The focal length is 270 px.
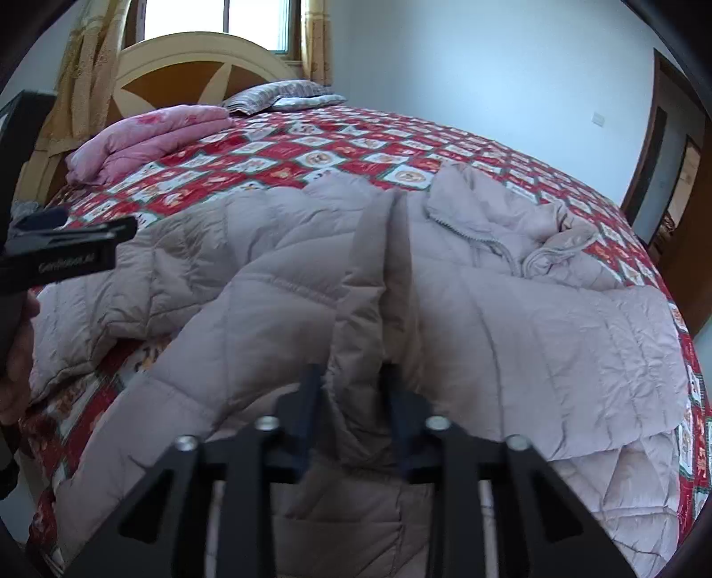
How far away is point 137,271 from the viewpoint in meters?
0.200

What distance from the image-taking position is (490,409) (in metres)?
0.120

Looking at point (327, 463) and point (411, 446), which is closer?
point (411, 446)

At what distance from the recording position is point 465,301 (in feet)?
0.548

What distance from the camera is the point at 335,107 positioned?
1.133m

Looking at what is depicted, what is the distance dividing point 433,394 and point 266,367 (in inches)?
3.22

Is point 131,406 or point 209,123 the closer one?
point 131,406

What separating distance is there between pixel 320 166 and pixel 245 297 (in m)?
0.396

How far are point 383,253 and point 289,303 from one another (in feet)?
0.185

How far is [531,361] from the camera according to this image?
145 mm

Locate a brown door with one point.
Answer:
[691,255]

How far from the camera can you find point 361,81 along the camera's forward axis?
66.84 inches

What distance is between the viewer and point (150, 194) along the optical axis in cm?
36.3

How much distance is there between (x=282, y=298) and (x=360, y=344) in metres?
0.058

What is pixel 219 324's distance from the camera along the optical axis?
0.132 m

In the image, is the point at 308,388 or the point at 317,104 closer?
the point at 308,388

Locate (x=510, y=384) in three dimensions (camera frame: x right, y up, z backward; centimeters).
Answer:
(9.2, -4.6, -13.1)

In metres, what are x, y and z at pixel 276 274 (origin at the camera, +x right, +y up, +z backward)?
(-0.041, 0.017, -0.154)
